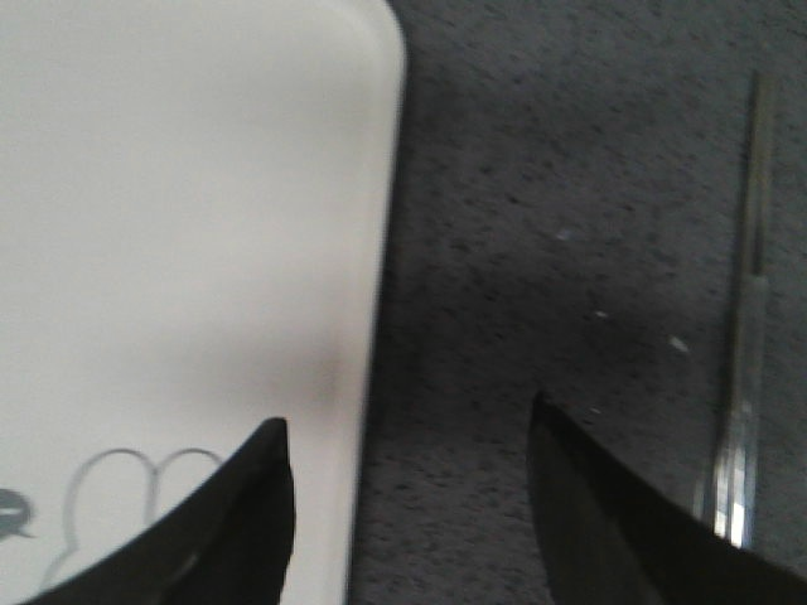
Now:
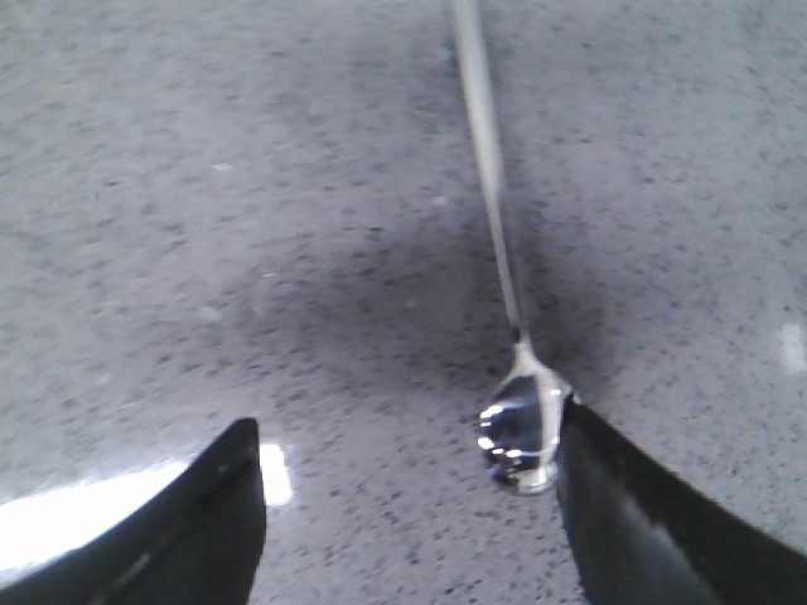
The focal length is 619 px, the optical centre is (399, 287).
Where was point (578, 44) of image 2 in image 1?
out of view
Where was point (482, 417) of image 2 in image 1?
out of view
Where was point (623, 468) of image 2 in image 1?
on the gripper
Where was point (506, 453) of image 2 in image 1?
out of view
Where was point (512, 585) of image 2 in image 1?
out of view
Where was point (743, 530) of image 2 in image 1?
on the gripper
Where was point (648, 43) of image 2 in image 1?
out of view
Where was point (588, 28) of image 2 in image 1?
out of view
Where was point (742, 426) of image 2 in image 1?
out of view
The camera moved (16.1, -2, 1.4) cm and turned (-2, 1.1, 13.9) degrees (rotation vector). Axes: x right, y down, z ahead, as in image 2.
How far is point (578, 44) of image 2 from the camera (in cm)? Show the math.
Same point in image 1: out of view, so can't triangulate
Depth by eye ≈ 22.8 cm
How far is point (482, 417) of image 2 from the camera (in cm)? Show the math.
Same point in image 1: out of view, so can't triangulate
Depth by eye ≈ 22.0 cm
